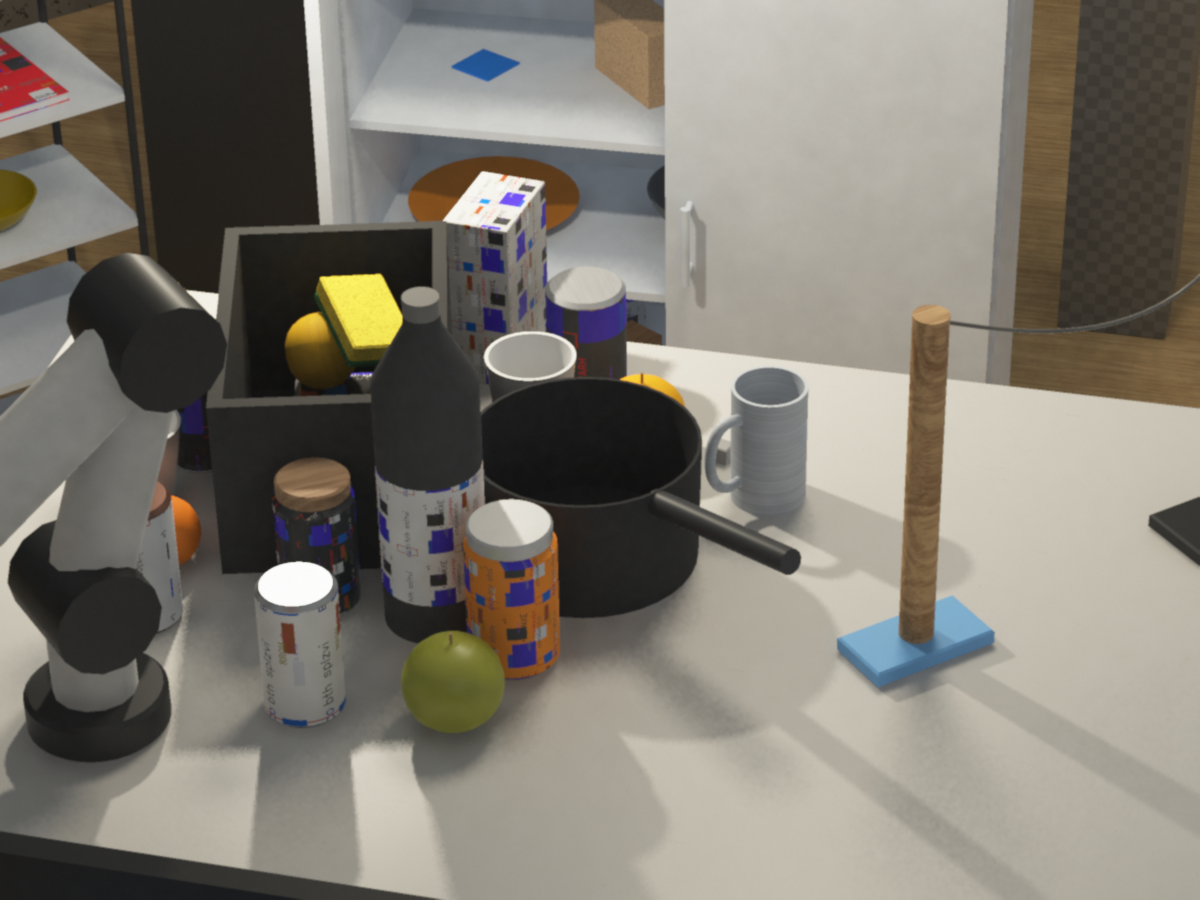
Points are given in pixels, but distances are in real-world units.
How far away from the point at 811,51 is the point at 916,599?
3.792 ft

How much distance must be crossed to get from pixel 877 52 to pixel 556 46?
20.08 inches

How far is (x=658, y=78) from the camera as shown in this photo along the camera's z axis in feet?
12.729

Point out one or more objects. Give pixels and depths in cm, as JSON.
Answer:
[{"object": "box", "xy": [497, 263], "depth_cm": 300.4}, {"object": "mug", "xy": [764, 441], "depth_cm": 285.4}]

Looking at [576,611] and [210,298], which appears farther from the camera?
[210,298]

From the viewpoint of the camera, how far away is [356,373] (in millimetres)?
2963

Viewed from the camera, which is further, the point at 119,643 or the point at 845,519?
the point at 845,519

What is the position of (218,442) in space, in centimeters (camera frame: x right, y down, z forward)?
(-31.9, -0.6, 276.2)

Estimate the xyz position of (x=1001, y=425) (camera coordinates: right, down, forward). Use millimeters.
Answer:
(366, -22, 3012)

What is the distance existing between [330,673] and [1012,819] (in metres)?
0.550

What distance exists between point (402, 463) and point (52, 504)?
429 millimetres

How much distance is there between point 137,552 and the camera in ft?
8.464

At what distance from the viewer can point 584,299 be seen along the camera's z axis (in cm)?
299.4

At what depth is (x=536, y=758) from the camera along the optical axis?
262.2 centimetres

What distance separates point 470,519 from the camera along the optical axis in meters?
2.665

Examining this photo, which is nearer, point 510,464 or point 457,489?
point 457,489

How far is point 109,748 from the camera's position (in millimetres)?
2616

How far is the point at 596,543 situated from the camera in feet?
8.963
